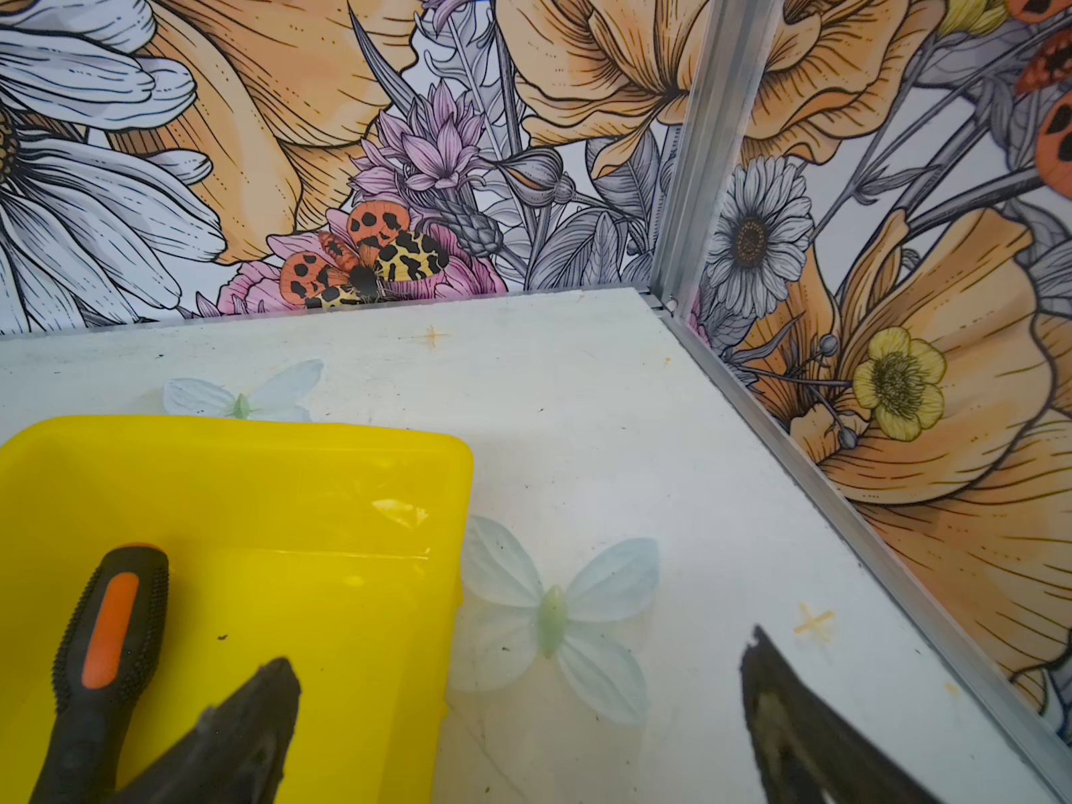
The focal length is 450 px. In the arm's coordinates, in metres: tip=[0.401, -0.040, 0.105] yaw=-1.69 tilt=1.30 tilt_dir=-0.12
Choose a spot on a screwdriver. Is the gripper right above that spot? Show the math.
Screwdriver: pixel (106, 660)
Going straight down, the gripper lands at: (509, 796)
Gap right in the picture ≈ -0.146 m
Gap up in the picture ≈ 0.032 m
Picture right, in the arm's axes = (cos(yaw), sin(yaw)) = (cos(-1.69), sin(-1.69)) = (-0.119, -0.993)
Picture up, in the arm's axes = (-sin(yaw), cos(yaw)) = (0.993, -0.119)
Move = gap right × picture right + gap up × picture up = -0.146 × (-0.119, -0.993) + 0.032 × (0.993, -0.119) = (0.049, 0.141) m
Target = tip + move = (0.401, -0.040) + (0.049, 0.141) = (0.450, 0.101) m
Distance to move = √(0.049² + 0.141²) = 0.149 m
Lined up (within 0.02 m)? 0.149 ≥ 0.02, so no
